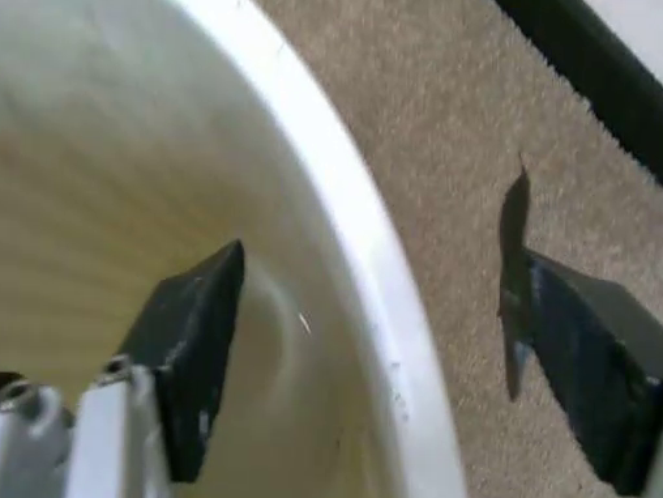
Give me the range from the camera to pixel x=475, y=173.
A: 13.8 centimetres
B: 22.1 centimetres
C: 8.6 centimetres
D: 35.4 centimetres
D
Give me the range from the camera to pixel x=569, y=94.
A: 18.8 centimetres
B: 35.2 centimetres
B
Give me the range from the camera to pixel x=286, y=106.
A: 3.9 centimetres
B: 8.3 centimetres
B
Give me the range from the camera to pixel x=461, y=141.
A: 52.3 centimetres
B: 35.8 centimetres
B
